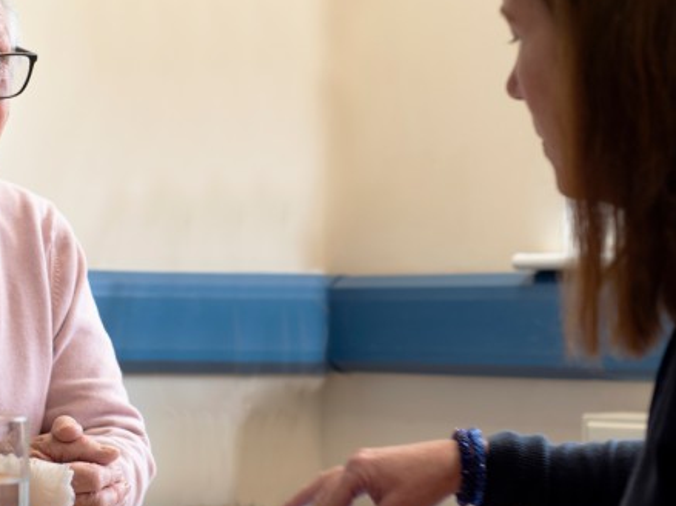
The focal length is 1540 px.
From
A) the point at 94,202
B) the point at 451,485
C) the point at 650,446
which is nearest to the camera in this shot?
the point at 650,446

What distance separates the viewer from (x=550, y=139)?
1341 millimetres

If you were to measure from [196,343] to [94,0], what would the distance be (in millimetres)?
803

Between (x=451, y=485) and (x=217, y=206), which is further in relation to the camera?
(x=217, y=206)

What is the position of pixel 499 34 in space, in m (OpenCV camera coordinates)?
(0.36, -0.49, 3.45)

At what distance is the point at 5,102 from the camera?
7.42ft

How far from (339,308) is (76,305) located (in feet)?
4.96

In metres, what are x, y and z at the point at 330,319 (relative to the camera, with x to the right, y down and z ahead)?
(-0.02, 0.16, 3.78)

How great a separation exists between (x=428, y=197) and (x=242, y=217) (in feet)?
1.44

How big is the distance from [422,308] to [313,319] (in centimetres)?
35

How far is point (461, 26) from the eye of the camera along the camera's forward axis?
354 centimetres

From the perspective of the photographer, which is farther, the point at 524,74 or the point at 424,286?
the point at 424,286

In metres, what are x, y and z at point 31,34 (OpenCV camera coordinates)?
(-0.65, -0.46, 3.22)

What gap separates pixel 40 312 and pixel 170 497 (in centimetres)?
132

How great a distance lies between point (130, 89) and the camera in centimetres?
343

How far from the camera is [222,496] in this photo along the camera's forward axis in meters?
3.60

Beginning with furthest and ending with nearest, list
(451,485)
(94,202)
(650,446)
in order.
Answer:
(94,202) → (451,485) → (650,446)

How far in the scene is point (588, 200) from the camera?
4.16 feet

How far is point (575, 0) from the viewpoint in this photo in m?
1.23

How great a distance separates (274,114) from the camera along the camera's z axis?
3.72m

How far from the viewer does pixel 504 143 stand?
3.44m

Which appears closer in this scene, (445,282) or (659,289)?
(659,289)

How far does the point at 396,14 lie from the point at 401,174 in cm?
39
